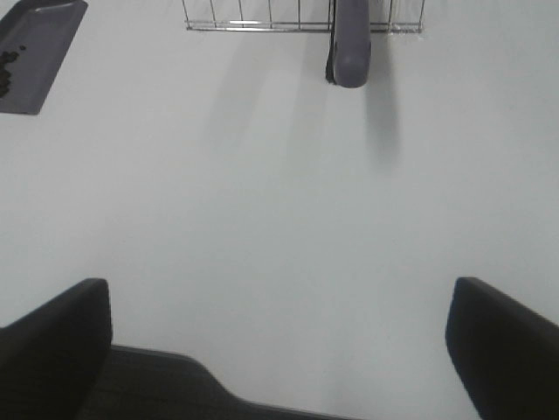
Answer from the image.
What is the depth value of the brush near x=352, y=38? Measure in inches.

12.4 inches

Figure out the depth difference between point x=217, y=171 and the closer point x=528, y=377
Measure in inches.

13.3 inches

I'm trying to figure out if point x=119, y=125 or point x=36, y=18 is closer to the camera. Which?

Point x=119, y=125

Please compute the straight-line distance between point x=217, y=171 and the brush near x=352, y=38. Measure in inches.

7.1 inches

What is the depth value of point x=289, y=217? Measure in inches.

15.3 inches

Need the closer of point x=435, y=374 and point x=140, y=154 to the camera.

Point x=435, y=374

